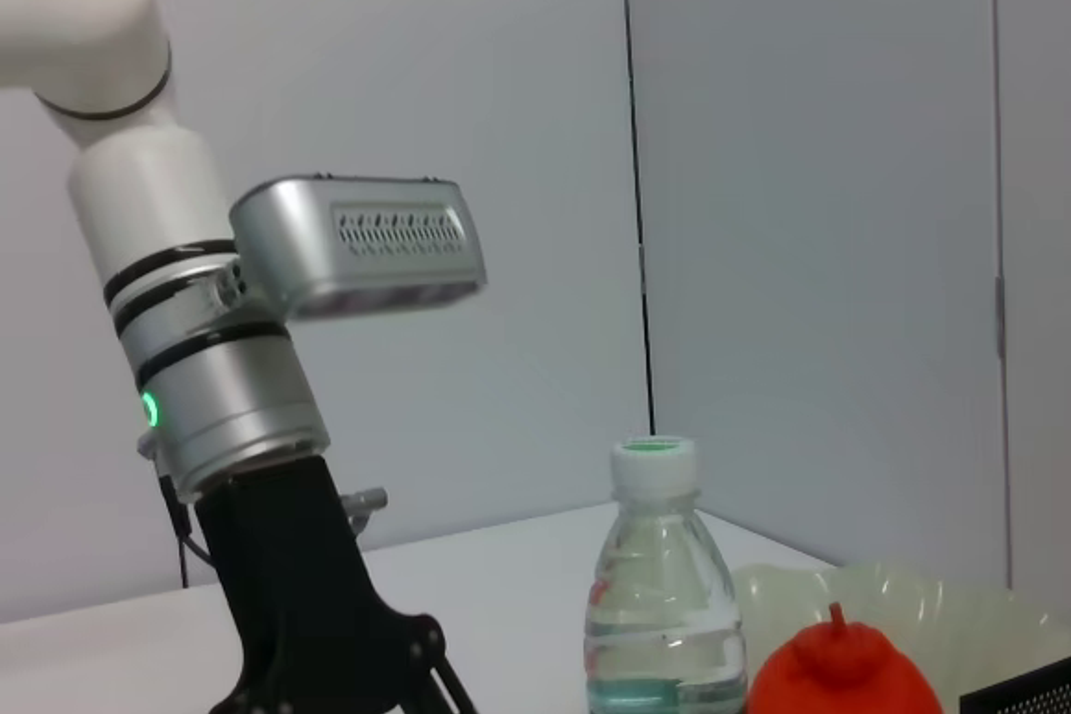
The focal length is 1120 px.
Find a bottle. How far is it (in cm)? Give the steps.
Pixel: (645, 622)
Endpoints: (589, 594), (734, 594)
Apparent size = 734 - 589 = 145 px
Physical size ≈ 5.3 cm
Distance from the camera = focal length * physical size / apparent size = 1120 * 5.3 / 145 = 40.9 cm
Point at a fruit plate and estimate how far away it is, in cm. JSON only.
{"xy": [970, 622], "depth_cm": 57.9}
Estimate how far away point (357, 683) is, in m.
0.392
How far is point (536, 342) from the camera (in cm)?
96.0
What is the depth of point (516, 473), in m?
0.962
